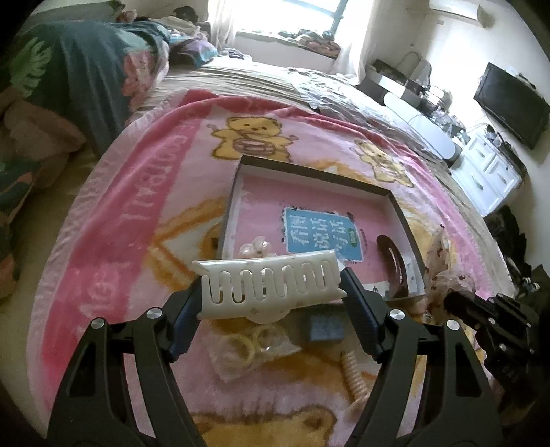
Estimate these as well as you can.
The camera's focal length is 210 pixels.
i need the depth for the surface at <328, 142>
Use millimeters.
Somewhere near 522 mm.
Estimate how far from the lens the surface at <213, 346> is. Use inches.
The depth is 6.9 in.
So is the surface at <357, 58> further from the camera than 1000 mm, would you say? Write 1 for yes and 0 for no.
1
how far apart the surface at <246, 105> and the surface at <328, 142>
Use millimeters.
approx 250 mm
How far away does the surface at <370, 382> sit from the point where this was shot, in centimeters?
Its depth is about 17.2 cm.
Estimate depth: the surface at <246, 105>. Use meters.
Depth: 0.530 m.
